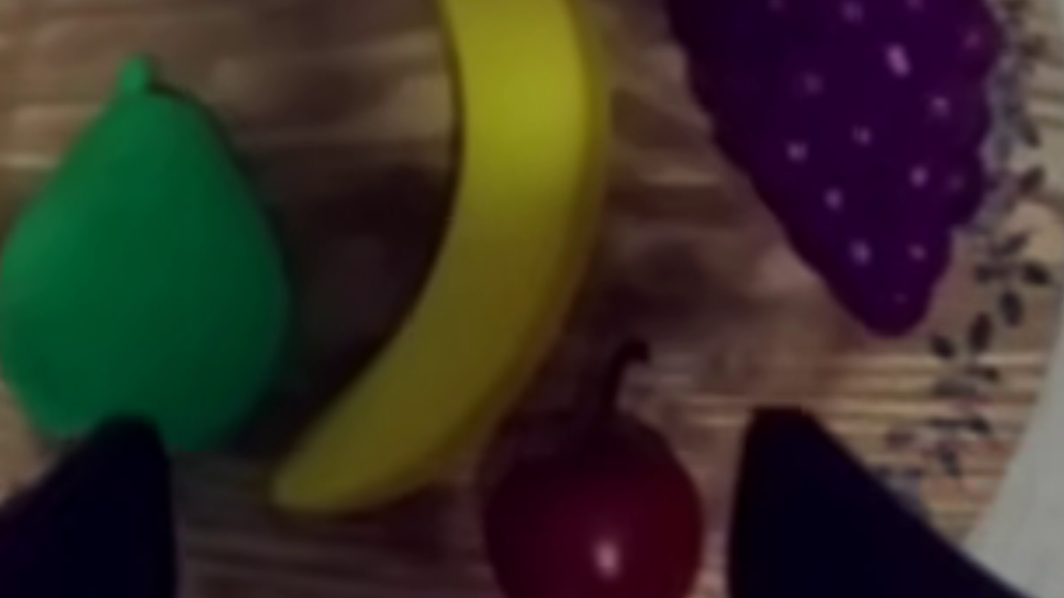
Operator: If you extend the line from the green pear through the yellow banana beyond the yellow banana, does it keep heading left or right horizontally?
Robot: Right.
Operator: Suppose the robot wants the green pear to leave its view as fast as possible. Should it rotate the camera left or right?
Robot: Right.
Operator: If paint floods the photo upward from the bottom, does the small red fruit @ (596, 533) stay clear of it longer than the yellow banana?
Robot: No.
